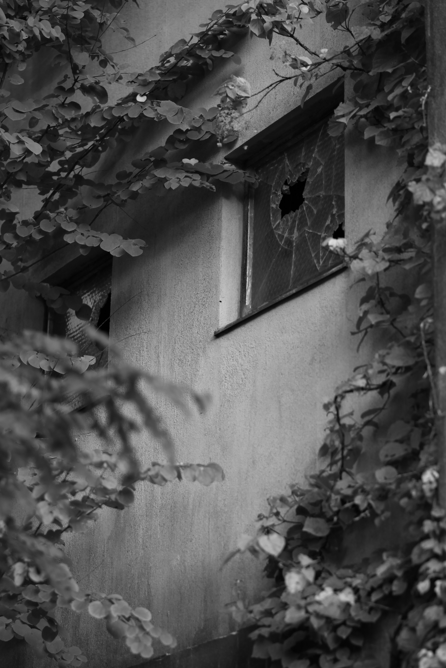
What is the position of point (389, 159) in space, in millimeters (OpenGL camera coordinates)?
(699, 732, -5814)

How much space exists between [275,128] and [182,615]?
2380 mm

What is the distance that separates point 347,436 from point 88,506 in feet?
4.13

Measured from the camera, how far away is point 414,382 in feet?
17.1

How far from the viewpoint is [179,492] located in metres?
6.46

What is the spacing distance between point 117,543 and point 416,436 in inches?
88.4

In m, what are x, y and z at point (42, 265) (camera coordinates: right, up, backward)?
(-1.09, 0.41, -8.27)

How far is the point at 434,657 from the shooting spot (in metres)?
4.39

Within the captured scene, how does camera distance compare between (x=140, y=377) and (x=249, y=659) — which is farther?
(x=249, y=659)

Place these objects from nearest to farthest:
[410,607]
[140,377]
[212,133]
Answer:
1. [140,377]
2. [410,607]
3. [212,133]

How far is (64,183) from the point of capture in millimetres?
7266

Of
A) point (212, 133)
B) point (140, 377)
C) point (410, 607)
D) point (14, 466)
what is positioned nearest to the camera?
point (140, 377)

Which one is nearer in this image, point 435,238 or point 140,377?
point 140,377

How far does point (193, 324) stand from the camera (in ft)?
22.3

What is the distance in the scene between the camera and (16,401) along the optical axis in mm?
3549

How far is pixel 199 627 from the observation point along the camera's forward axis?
6.02 meters

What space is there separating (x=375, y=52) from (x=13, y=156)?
191cm

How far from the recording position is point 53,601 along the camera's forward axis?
19.2ft

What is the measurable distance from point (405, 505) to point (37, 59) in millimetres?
4958

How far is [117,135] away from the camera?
7.38 m

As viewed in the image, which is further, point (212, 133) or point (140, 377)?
point (212, 133)

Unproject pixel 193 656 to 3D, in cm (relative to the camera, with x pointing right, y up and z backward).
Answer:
(-13, -139, -582)

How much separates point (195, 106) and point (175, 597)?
263cm
